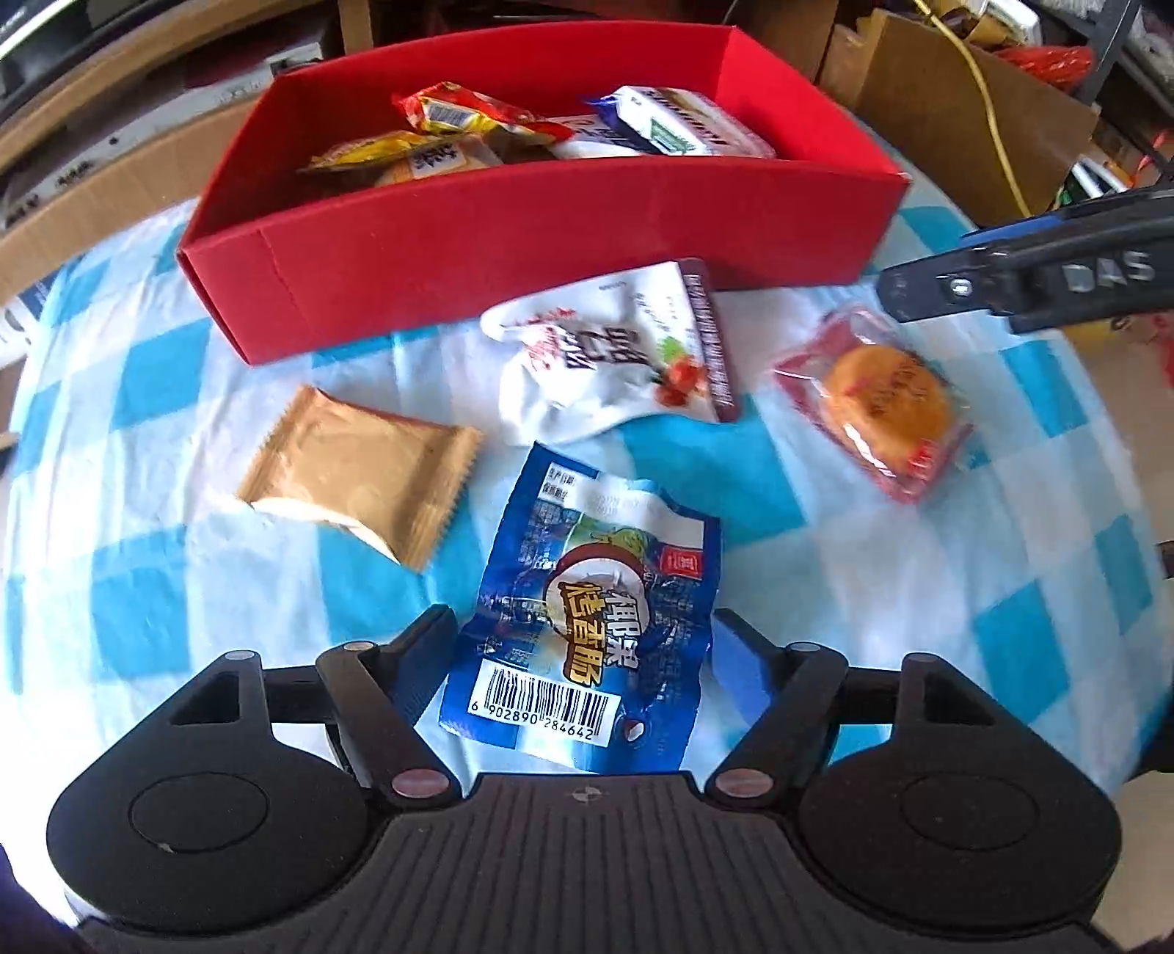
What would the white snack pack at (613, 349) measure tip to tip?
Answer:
approximately 8.1 cm
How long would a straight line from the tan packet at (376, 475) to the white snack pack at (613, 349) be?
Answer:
approximately 9.1 cm
